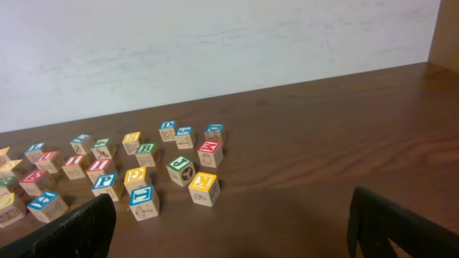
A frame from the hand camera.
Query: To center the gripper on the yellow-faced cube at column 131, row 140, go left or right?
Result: Left.
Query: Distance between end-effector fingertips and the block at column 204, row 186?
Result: 8.3 inches.
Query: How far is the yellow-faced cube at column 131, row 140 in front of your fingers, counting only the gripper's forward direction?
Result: 12.1 inches.
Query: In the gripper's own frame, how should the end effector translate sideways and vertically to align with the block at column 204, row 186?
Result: Left: 1.2 inches / down: 4.8 inches.
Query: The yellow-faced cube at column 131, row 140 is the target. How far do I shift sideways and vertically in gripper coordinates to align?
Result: Left: 7.1 inches / down: 5.1 inches.
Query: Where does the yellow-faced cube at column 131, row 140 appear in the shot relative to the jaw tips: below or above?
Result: Above.
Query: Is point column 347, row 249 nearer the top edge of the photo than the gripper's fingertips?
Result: No.
